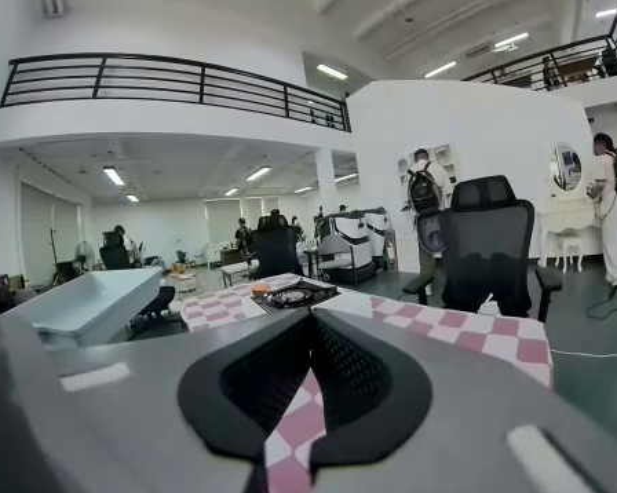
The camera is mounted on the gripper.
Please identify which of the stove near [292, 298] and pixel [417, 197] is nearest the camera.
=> The stove near [292, 298]
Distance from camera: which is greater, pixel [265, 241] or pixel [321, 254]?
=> Pixel [321, 254]
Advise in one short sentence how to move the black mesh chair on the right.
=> Hold it by the backrest or an armrest and push it slowly, keeping clear of the table.
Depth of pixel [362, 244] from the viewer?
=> About 3.17 metres
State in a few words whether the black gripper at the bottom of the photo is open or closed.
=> Closed at the tips
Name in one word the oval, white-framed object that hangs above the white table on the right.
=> Mirror
